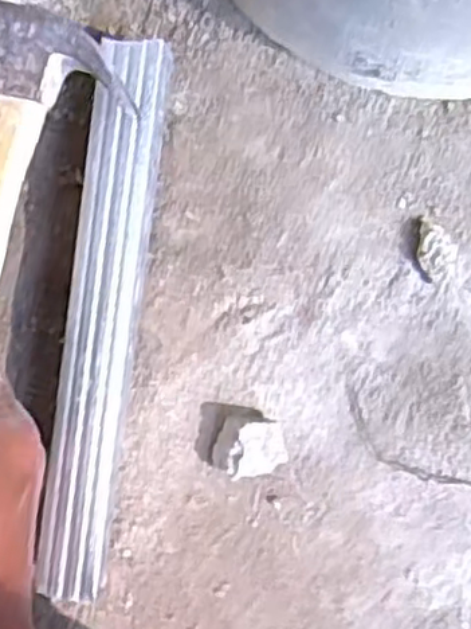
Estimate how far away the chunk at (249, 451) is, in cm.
42.5
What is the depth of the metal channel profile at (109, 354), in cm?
41.6
